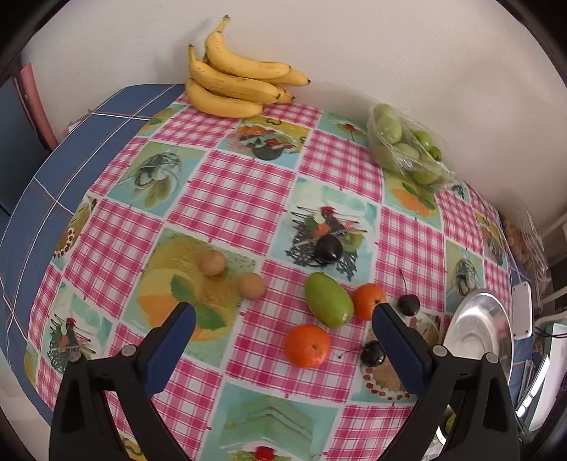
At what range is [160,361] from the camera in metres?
0.066

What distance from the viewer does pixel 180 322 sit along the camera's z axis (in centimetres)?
8.8

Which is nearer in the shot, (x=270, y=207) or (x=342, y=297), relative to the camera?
(x=342, y=297)

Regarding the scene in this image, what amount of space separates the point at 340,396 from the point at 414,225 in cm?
24.4

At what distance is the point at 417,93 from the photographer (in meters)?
0.274

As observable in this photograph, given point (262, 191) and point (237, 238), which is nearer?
point (237, 238)

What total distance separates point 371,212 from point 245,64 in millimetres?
308

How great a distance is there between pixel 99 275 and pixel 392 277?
348 mm

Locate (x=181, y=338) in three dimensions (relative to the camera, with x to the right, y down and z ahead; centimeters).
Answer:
(-4.8, 4.4, 8.8)

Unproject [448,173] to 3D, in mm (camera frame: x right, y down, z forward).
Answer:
(279, -118, 273)

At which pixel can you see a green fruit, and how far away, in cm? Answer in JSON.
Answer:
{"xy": [328, 300], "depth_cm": 18.2}

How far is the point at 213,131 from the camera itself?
11.77 inches

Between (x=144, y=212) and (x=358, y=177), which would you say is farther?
(x=358, y=177)

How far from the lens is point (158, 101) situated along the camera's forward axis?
337 millimetres

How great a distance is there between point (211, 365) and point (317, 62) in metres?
0.476

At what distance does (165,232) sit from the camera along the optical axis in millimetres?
220

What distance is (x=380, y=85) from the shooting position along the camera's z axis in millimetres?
293

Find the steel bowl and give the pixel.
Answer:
[475, 330]

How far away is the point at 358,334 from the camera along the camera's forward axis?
0.663ft
